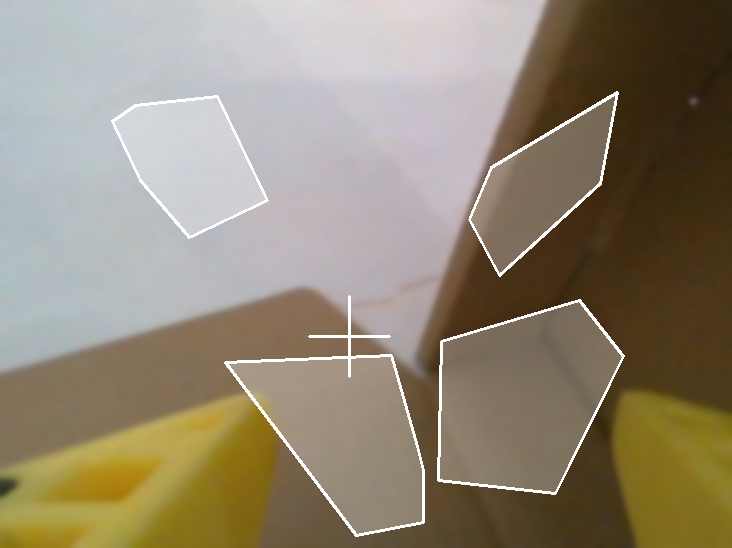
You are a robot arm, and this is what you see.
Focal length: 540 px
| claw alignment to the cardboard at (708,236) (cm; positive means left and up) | [-6.5, 1.2] |
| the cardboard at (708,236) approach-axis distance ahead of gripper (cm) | 4.7 |
